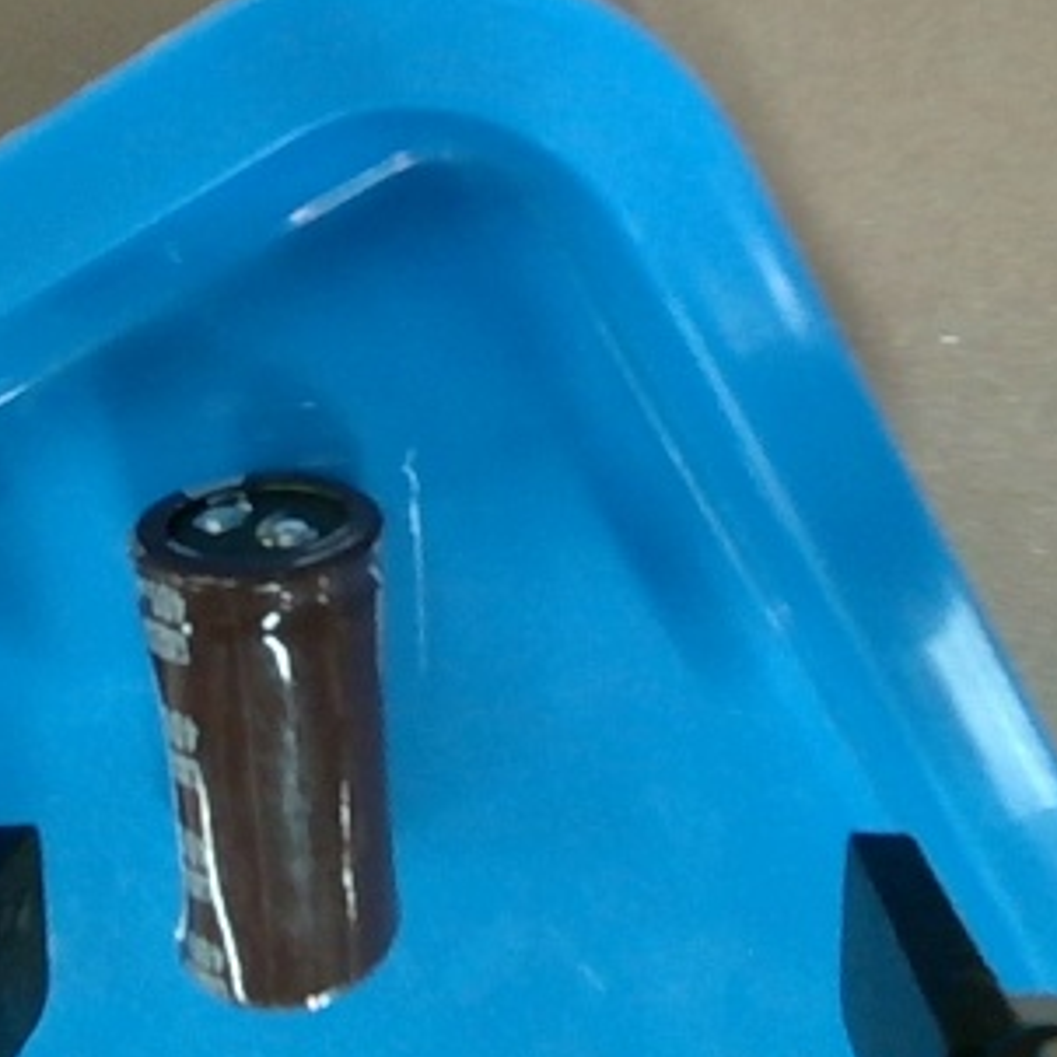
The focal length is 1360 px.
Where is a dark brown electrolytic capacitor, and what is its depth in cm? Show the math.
Location: (271, 726)
Edges: (256, 474), (276, 1010)
Size in pixels = √((276 − 256)² + (1010 − 474)²) = 536 px
Actual size ≈ 6.7 cm
Depth = focal length × actual size / size in pixels = 1360 × 6.7 / 536 = 17.0 cm
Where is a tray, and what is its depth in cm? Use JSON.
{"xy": [799, 449], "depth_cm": 13.8}
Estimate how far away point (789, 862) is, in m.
0.190
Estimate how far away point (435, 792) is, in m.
0.190
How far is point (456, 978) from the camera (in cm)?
20.1
